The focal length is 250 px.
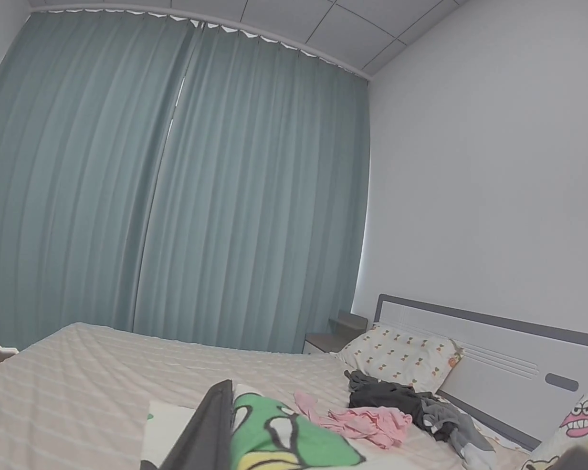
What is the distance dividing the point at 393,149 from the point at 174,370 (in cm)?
212.3

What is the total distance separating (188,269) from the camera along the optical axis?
1486mm

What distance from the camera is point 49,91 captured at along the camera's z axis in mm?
1117

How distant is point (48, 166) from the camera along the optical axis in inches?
43.75

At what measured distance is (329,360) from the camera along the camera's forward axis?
4.678 ft

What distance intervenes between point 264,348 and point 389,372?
0.879m

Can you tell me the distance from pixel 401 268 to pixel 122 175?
1.962m

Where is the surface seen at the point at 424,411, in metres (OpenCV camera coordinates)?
(0.554, 0.663, 0.808)

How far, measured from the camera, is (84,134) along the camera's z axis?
1235mm

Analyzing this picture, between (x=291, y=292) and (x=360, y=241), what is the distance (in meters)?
0.750

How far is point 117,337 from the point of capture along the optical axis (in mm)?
1007

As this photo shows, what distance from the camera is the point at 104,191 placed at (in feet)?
4.176

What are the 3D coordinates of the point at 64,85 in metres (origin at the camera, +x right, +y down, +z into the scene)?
(-1.588, -1.186, 1.172)

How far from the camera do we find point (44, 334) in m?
0.985

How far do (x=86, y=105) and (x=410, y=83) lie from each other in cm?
246.4

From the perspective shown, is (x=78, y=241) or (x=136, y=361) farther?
(x=78, y=241)

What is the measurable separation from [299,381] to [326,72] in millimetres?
2481

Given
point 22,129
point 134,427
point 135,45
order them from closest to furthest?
point 134,427
point 22,129
point 135,45

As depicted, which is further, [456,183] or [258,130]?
[258,130]

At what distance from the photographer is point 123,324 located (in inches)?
49.10

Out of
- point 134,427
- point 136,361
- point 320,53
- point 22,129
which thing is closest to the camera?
point 134,427

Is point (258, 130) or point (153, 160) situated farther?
point (258, 130)

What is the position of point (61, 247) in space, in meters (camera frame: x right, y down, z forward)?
(-1.443, 0.051, 1.117)
